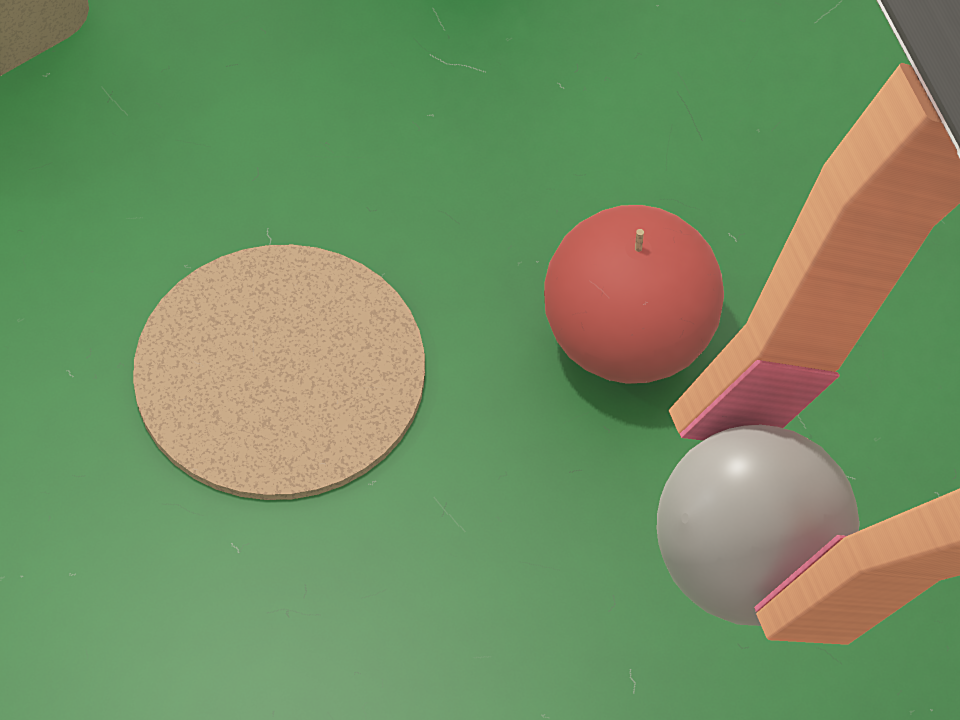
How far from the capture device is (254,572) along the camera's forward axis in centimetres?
87.4

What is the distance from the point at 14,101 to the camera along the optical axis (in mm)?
975

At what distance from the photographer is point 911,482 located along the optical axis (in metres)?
0.893

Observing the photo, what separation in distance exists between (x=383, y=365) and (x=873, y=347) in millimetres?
174

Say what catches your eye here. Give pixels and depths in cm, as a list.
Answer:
- coaster (279,372): 91.0 cm

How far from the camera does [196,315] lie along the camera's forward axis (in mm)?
922

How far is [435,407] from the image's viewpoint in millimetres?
907

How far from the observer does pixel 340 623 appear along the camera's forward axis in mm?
864

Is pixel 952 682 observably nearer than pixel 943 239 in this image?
Yes

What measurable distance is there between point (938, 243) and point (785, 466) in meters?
0.464

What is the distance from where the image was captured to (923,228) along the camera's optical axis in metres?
0.500

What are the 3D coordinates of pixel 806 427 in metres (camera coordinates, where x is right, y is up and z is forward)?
(0.114, -0.024, 0.904)

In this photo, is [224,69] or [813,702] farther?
[224,69]

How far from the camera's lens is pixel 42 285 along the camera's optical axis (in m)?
0.933

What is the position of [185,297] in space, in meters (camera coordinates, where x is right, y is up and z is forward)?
(-0.105, 0.022, 0.925)

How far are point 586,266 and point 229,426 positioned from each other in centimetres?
13.7

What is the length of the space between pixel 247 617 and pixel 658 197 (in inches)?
8.78

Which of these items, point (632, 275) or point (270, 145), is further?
point (270, 145)
